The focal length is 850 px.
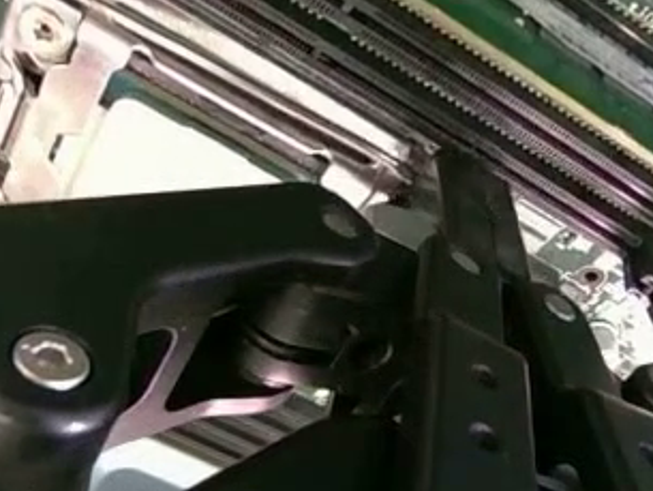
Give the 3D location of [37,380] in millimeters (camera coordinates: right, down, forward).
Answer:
(-24, 11, 72)

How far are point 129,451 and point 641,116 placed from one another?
173 mm

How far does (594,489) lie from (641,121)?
0.06 meters

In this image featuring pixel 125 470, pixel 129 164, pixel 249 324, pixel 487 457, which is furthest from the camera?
pixel 125 470

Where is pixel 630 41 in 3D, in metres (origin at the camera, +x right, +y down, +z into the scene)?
(0.047, -0.032, 0.129)

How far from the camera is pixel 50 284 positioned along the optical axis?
0.269ft

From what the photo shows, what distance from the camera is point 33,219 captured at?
0.09m

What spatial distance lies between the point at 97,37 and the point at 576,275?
103mm

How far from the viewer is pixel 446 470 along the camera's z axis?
0.242ft

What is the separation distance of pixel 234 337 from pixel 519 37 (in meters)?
0.05

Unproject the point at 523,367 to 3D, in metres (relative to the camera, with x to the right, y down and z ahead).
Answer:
(0.022, 0.014, 0.095)

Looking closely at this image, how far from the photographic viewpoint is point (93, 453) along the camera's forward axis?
7.5 centimetres

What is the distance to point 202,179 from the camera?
0.16 m

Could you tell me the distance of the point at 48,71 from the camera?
0.15 meters

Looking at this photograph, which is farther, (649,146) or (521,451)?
(649,146)

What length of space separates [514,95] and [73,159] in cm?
8.4

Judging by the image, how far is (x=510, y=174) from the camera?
0.510ft

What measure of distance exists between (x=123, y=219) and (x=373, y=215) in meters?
0.04

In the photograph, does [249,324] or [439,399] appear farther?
[249,324]

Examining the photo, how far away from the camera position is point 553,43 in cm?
11.6

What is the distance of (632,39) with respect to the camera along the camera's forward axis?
5.14 inches

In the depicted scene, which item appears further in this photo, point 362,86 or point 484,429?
point 362,86

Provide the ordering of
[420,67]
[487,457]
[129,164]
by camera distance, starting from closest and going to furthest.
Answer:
[487,457]
[420,67]
[129,164]
